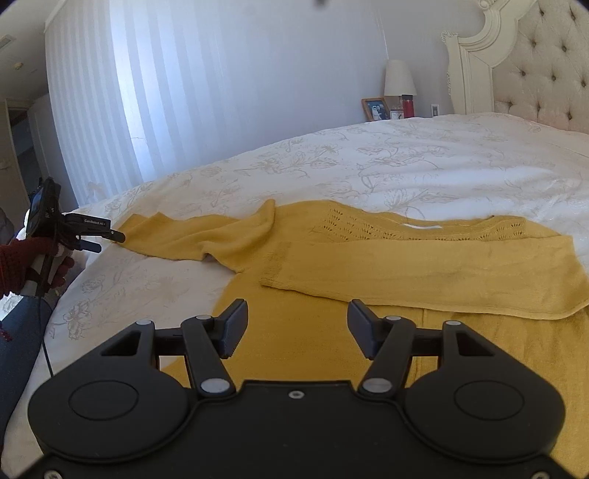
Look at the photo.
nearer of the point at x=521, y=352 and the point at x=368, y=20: the point at x=521, y=352
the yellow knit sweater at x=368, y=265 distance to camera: 0.290 m
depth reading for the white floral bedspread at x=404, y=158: 0.550 m
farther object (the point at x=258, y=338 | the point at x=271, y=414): the point at x=258, y=338
